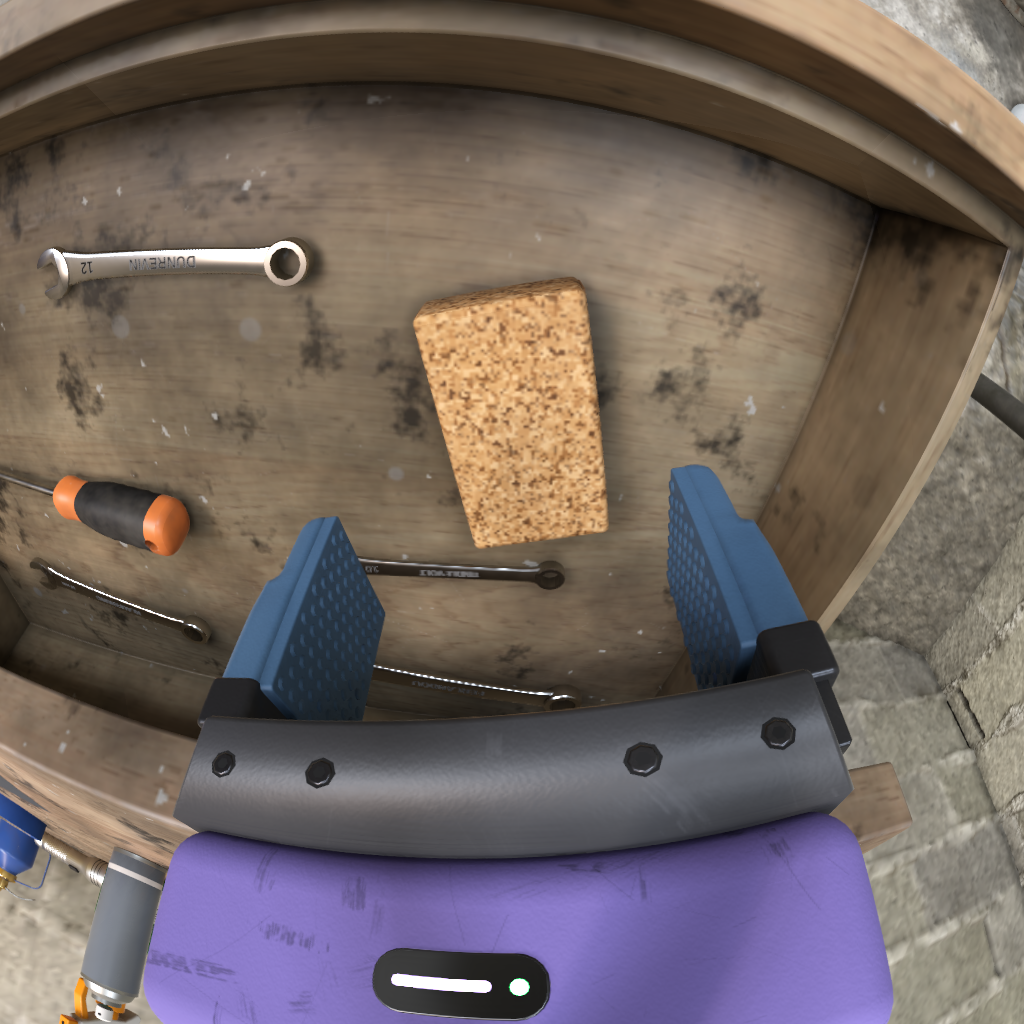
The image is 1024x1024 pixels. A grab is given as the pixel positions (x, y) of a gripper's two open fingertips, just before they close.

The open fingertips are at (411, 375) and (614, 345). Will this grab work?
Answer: Yes

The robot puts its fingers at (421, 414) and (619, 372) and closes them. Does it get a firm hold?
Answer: Yes

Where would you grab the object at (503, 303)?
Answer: [[426, 426], [618, 397]]

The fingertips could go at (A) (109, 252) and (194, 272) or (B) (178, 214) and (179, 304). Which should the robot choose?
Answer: B

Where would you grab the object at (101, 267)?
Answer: [[152, 223], [158, 297]]

